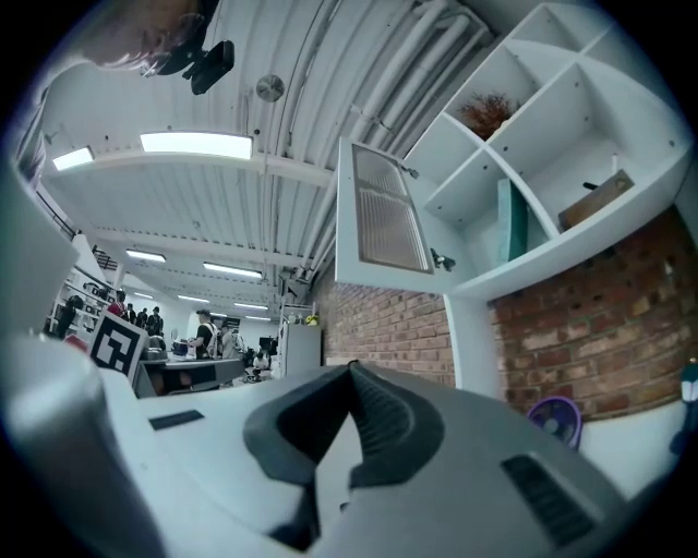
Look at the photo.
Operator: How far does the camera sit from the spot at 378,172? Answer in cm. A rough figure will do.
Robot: Approximately 50 centimetres
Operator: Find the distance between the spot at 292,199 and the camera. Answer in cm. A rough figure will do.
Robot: Approximately 200 centimetres
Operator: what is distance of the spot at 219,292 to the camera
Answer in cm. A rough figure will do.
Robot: Approximately 474 centimetres
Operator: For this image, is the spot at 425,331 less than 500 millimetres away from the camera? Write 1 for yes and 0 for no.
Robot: 0
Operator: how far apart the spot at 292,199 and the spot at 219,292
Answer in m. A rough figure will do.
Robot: Approximately 4.76 metres
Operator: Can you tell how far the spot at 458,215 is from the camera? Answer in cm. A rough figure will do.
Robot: Approximately 53 centimetres
